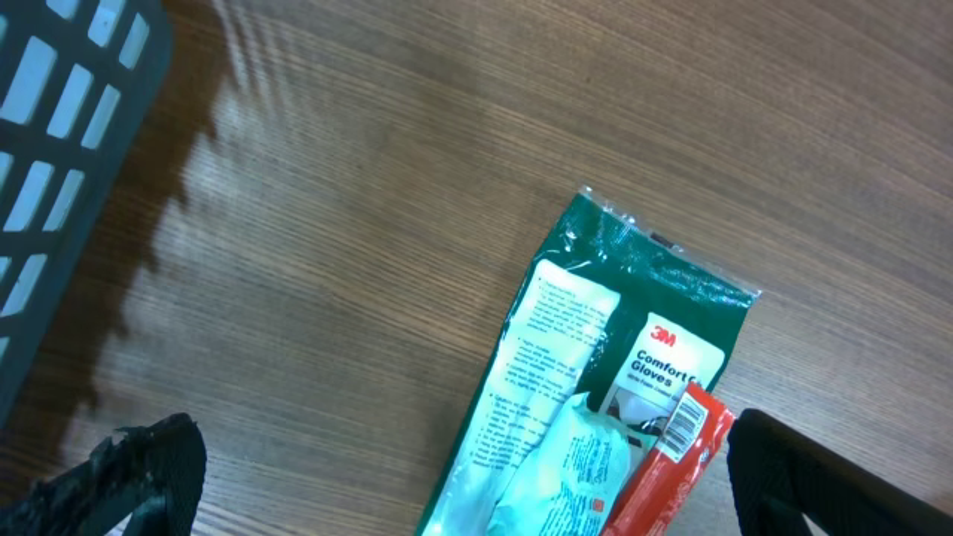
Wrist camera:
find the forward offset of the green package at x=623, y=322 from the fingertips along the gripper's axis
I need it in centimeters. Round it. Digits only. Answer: 16
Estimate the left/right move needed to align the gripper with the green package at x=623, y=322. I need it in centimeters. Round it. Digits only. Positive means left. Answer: -8
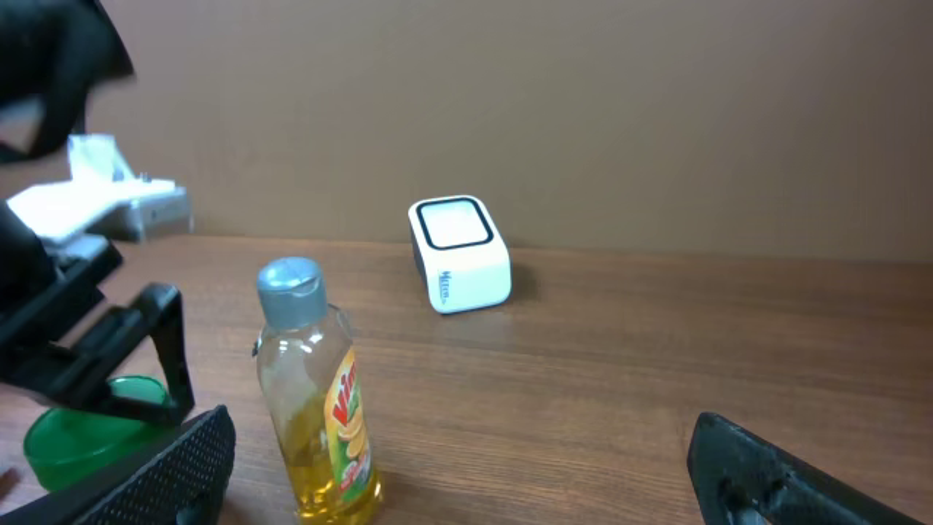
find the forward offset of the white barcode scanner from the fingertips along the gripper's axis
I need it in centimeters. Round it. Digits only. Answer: 39
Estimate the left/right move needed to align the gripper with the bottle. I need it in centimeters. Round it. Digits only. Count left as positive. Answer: +8
